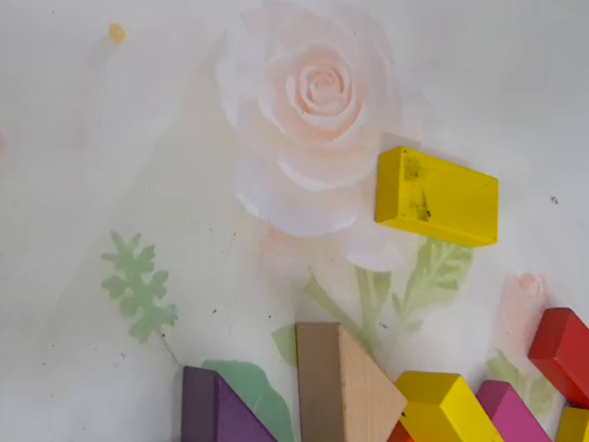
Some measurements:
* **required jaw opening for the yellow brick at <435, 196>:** 3.3 cm
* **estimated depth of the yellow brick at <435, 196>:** 23.9 cm
